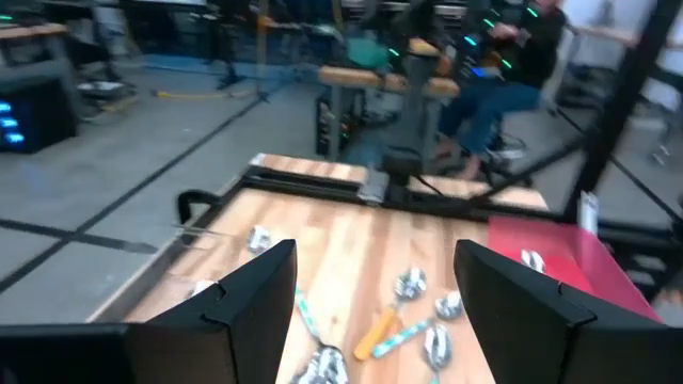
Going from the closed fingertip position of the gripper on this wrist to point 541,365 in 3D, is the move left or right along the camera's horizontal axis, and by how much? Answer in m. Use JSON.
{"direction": "right", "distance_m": 0.028}

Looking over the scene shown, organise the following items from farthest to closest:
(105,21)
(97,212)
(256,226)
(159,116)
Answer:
(105,21), (159,116), (97,212), (256,226)

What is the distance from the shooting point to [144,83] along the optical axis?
432.9 centimetres

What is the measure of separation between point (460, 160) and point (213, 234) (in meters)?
2.294

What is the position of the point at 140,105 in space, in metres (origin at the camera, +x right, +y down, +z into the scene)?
(-2.242, -0.990, 3.754)

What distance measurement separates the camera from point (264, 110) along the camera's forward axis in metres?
3.780

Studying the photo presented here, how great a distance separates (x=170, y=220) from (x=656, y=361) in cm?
229.9

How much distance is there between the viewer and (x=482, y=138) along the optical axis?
2.404m

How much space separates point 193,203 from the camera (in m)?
0.743

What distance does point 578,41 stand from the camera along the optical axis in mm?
3975

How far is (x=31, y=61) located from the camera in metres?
2.882

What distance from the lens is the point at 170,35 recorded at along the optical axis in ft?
15.141

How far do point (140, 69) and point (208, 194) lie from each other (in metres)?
5.144

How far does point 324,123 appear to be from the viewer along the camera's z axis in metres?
2.698

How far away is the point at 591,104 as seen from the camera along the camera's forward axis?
4.236m

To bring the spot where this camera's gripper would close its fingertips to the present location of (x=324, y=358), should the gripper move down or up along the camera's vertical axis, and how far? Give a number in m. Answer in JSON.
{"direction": "down", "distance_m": 0.195}

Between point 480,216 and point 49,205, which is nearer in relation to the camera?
point 480,216

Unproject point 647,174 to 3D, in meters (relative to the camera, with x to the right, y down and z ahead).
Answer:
(2.656, -0.185, 3.004)

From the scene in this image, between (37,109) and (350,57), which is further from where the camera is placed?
(37,109)

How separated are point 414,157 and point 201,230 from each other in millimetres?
451

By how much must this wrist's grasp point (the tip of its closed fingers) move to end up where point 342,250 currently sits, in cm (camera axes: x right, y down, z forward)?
(-1.6, 8.5, 54.6)

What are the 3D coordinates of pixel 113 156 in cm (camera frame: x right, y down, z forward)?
(-184.1, -31.2, 272.5)

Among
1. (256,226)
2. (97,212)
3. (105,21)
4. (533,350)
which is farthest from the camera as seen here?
(105,21)

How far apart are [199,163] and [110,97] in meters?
1.829

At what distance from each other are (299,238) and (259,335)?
615mm

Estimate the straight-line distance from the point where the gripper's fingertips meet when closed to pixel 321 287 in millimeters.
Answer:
485

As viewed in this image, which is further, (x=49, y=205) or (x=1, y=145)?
(x=1, y=145)
